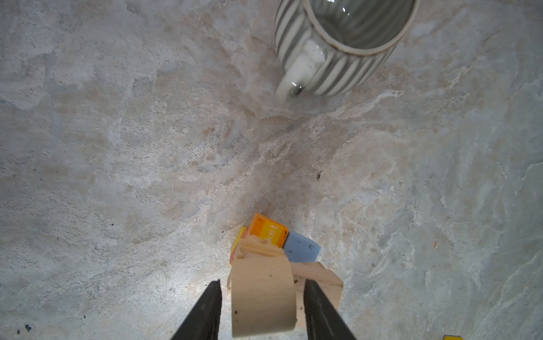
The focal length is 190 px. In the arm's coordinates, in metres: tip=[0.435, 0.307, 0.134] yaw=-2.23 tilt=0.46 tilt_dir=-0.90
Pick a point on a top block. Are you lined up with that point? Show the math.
Top block: pixel (261, 293)
Going straight down, the gripper lands at: (259, 293)
Offset right in the image ≈ 0.000 m
Offset up in the image ≈ 0.003 m
Image right, in the arm's axes = (cos(yaw), sin(yaw)) = (cos(-2.23), sin(-2.23)) = (-0.612, -0.790)
Image up, in the arm's axes = (-sin(yaw), cos(yaw)) = (0.790, -0.612)
Move = offset right × image right + offset up × image up = 0.000 × (-0.612, -0.790) + 0.003 × (0.790, -0.612) = (0.002, -0.002) m
Goal = tip + move = (0.435, 0.307) + (0.002, -0.002) = (0.437, 0.305) m
Distance to move = √(0.002² + (-0.002)²) = 0.003 m
Lined up (within 0.02 m)? 0.003 < 0.02, so yes
